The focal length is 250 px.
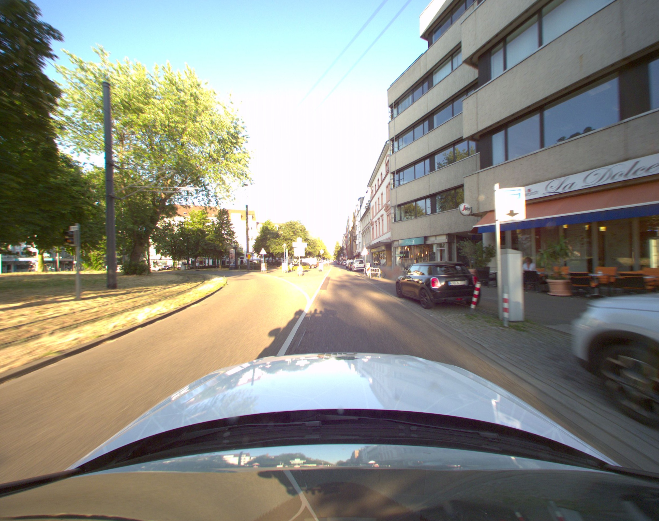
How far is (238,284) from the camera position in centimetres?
1798

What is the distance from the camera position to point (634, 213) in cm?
695

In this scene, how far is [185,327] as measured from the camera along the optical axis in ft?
20.4

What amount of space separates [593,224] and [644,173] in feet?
8.09

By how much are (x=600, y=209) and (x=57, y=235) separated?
120 ft

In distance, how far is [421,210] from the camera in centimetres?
2855

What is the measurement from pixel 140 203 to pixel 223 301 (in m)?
19.6

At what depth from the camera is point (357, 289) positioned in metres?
13.7

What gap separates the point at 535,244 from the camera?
11.0 metres

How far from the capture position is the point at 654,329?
2.13m

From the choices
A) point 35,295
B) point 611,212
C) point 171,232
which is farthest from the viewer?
point 171,232

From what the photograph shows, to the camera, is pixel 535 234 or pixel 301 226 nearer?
pixel 535 234

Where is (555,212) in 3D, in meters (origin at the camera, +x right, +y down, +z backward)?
(7.82, -1.63, -8.71)

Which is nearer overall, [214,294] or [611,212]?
[611,212]

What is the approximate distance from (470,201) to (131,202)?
28.4 m

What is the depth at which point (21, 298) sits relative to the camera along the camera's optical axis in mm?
9317

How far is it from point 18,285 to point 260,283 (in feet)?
42.9

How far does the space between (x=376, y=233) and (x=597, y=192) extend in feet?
109

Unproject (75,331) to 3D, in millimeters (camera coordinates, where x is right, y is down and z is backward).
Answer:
(-6031, 1672, -5740)

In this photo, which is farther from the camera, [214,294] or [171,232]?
[171,232]

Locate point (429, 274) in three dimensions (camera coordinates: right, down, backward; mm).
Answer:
(2956, 481, -7618)

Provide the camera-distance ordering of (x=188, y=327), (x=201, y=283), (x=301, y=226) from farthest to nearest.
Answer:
1. (x=301, y=226)
2. (x=201, y=283)
3. (x=188, y=327)

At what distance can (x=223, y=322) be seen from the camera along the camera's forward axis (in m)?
6.38
